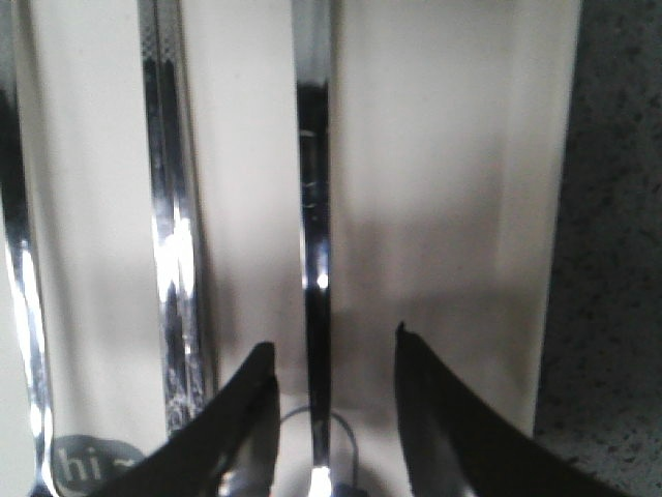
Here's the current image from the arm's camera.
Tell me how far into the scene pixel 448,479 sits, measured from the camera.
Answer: 7.1 centimeters
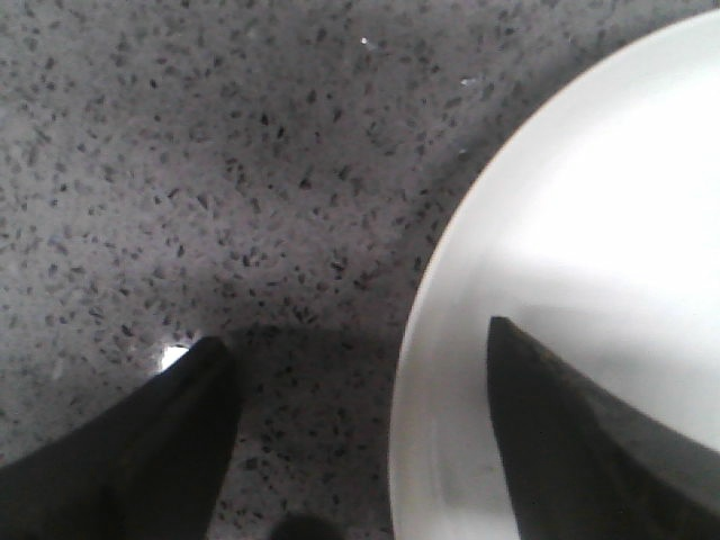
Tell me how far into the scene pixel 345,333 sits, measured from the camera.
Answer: 12.7 centimeters
